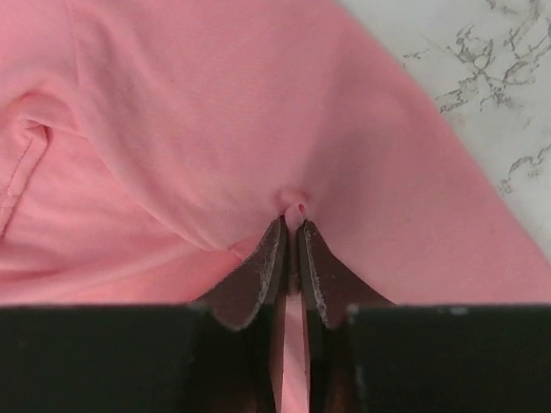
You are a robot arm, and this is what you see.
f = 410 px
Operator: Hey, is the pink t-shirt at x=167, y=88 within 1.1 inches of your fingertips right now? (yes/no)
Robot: No.
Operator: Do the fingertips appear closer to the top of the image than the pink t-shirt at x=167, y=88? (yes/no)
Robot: No.
